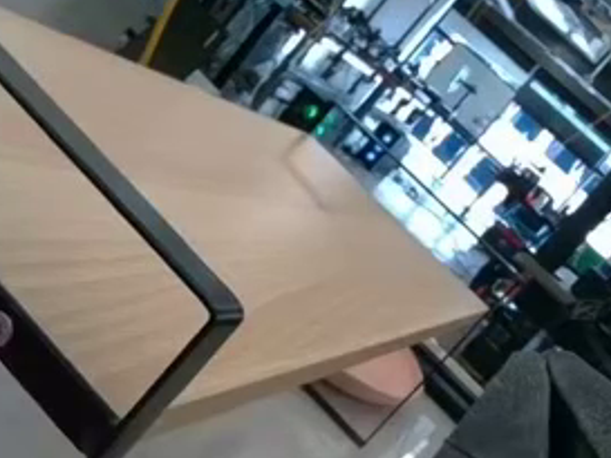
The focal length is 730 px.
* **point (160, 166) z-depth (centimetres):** 31
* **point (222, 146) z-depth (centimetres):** 39
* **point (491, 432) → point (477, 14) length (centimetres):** 451
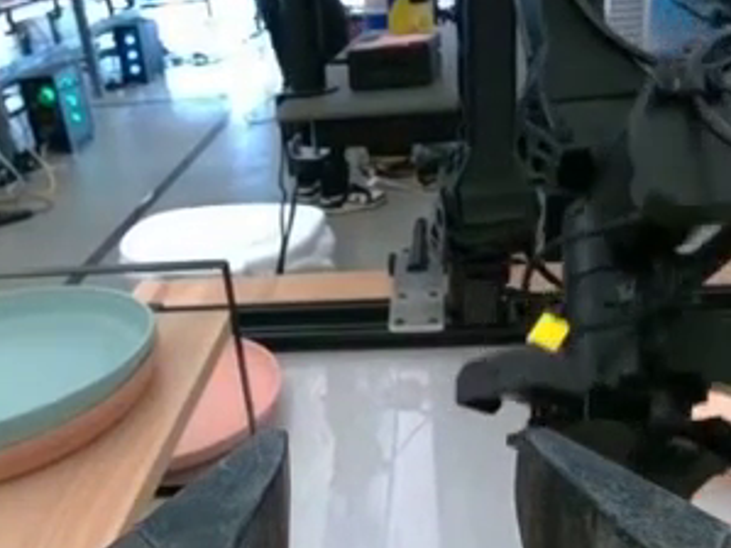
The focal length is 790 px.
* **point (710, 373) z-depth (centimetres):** 37
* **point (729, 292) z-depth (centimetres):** 73
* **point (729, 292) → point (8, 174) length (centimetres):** 379
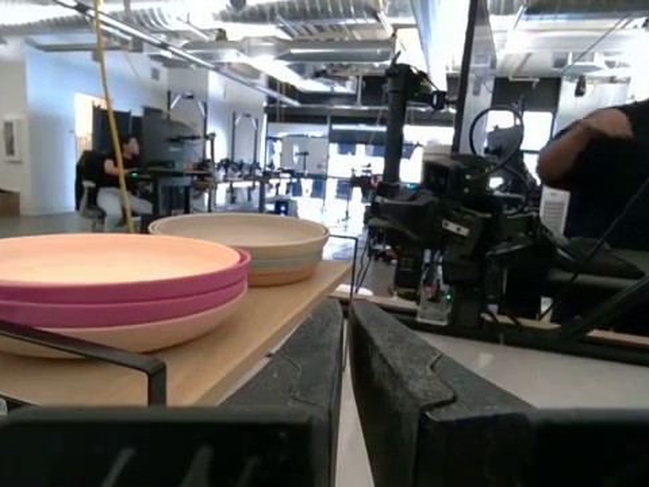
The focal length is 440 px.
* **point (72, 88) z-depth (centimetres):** 501
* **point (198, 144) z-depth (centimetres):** 430
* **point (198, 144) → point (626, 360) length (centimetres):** 417
